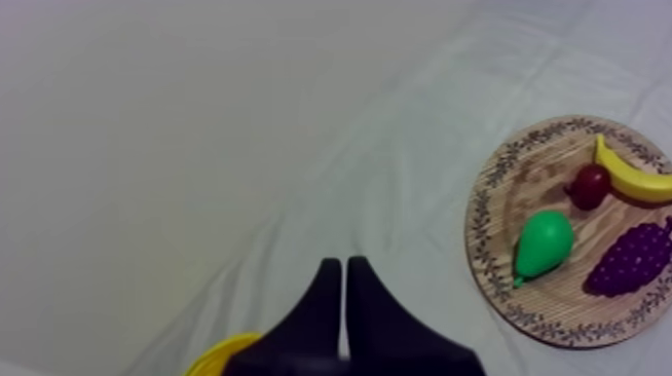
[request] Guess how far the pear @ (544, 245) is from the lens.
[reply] 41.0 centimeters
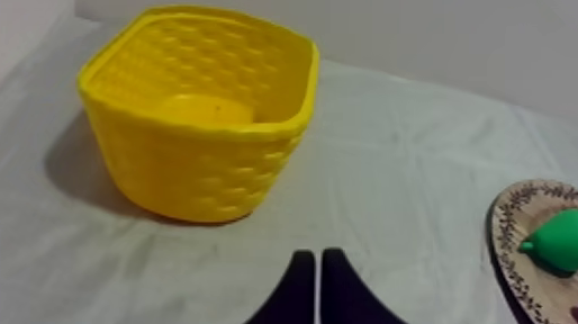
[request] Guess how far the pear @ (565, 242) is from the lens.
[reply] 38.3 centimeters
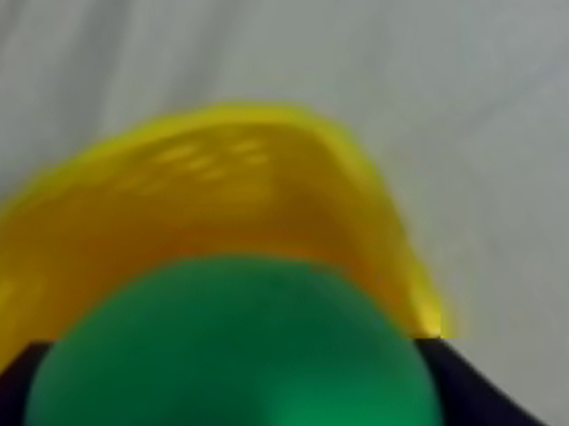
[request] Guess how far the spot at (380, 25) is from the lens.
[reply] 37.4 centimeters
